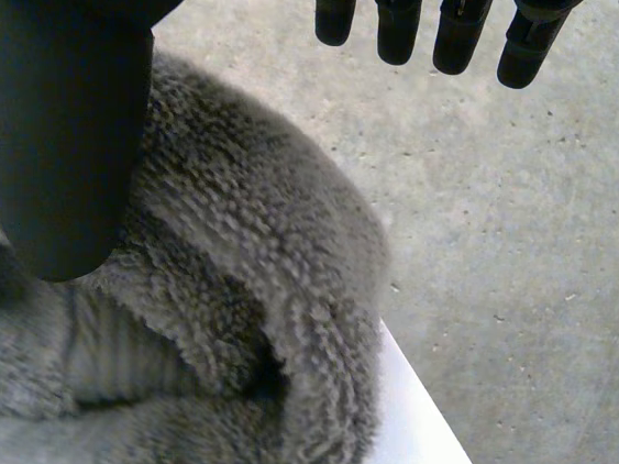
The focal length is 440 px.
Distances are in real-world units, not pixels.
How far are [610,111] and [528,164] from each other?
124 mm

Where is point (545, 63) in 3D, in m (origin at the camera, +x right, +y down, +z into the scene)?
(0.283, -0.202, 0.505)

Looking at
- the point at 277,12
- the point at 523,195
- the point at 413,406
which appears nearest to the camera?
the point at 413,406

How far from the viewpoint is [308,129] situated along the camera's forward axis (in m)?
0.49

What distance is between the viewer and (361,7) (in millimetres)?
458

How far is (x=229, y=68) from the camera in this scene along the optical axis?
459mm

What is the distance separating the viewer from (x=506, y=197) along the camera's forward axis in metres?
0.55

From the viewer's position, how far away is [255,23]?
17.69 inches

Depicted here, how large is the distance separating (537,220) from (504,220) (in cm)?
4.8

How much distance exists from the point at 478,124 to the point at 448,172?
67 millimetres

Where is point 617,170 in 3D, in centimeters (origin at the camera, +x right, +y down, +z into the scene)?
(40.9, -8.1, 56.2)

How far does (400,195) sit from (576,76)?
259 millimetres

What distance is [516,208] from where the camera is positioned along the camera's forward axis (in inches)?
21.98

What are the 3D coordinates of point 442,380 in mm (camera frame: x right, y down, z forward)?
(192, 214, 626)

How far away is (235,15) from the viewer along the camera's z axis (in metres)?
0.44

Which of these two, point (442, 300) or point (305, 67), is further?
point (442, 300)

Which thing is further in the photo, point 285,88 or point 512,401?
point 512,401

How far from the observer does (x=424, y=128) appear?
509 millimetres

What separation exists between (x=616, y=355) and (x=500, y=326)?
215 mm

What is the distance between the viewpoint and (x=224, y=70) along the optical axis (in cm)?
45.9

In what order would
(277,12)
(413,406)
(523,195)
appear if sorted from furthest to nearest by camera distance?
(523,195), (277,12), (413,406)

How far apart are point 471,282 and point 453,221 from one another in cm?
9.2

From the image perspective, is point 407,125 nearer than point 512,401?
Yes
